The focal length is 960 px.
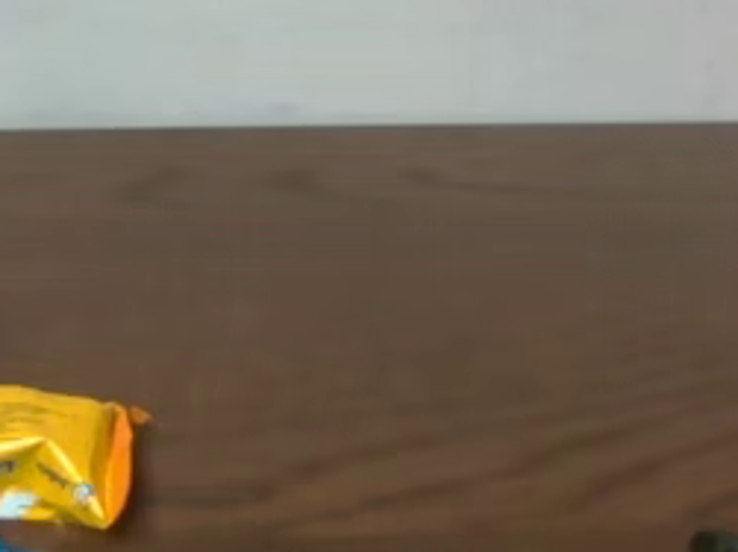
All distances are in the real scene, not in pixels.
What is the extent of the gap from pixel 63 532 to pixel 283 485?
3.09 inches

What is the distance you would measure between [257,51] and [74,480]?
36.1 centimetres

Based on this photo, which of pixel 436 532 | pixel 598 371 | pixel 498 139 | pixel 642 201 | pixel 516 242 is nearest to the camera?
pixel 436 532

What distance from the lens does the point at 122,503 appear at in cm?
29.8

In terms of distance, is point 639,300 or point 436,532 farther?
point 639,300

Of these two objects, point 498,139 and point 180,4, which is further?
point 498,139

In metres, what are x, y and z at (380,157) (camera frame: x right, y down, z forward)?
(0.005, -0.071, 0.580)

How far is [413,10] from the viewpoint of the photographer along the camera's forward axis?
0.597 m

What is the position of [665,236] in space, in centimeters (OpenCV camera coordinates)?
(15.0, -2.1, 52.5)

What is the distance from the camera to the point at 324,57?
0.601 m

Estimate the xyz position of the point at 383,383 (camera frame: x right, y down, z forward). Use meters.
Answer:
(0.004, 0.043, 0.395)

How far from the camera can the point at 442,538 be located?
0.327 m

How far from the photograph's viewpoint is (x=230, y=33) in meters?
0.580

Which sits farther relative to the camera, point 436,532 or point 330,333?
point 330,333

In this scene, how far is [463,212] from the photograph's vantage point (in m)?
0.529

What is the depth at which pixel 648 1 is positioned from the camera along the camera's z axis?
0.625 m

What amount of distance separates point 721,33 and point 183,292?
40.4cm

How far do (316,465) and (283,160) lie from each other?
258 mm

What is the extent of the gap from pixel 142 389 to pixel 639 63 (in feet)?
1.367

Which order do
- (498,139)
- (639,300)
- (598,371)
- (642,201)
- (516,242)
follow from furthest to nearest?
(498,139)
(642,201)
(516,242)
(639,300)
(598,371)

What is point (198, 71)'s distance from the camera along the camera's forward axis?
1.929 feet

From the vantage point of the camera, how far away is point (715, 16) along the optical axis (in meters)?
0.638

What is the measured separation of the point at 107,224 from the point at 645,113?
0.371m
